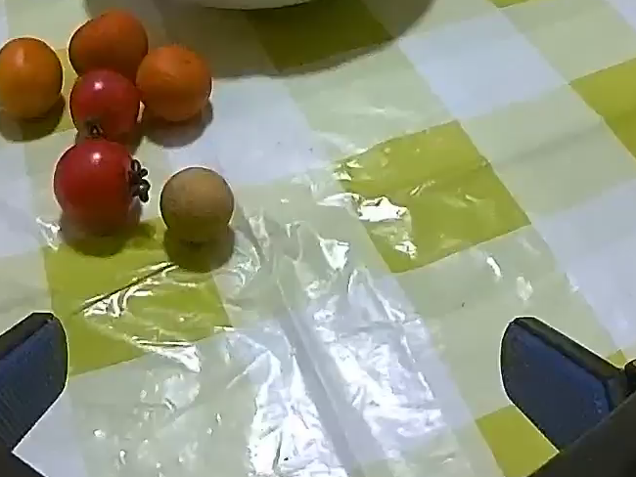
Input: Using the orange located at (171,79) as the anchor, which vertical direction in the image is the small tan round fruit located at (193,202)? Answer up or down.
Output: Down.
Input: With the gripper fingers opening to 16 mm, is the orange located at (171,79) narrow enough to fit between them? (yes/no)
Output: No.
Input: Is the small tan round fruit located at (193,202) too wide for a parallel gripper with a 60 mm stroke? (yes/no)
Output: No.
